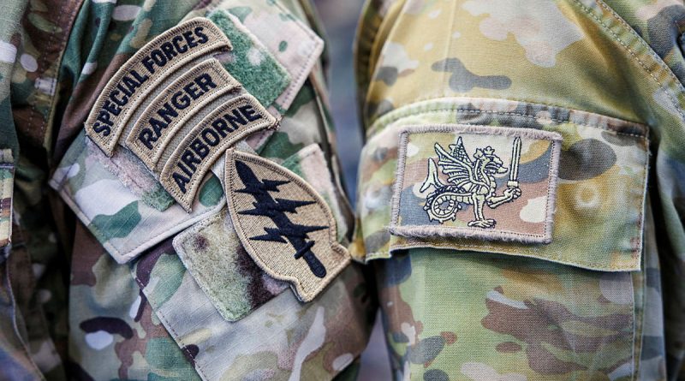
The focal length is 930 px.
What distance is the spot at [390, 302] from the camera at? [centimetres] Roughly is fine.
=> 46 cm.
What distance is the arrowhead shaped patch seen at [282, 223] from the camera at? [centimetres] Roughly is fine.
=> 44 cm.
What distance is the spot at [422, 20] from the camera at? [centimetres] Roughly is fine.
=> 46 cm.
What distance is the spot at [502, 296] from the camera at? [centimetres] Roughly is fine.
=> 43 cm.
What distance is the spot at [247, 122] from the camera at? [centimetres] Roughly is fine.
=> 43 cm.
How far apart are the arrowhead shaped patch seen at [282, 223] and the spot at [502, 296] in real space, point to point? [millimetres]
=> 107 mm.
